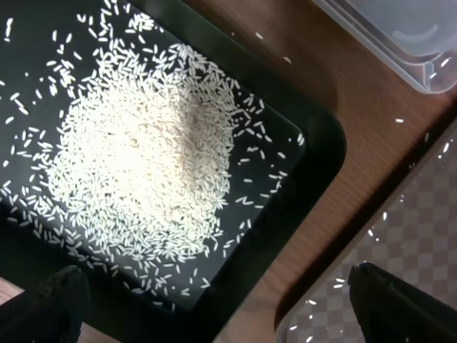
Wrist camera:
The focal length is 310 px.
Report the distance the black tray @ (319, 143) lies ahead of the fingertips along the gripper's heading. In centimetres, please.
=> The black tray @ (319, 143): 12.9 centimetres.
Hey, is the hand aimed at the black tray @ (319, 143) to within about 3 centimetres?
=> no
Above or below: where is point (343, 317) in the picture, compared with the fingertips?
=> Point (343, 317) appears below the fingertips in the picture.
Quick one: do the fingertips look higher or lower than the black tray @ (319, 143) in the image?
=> In the image, the fingertips appear lower than the black tray @ (319, 143).
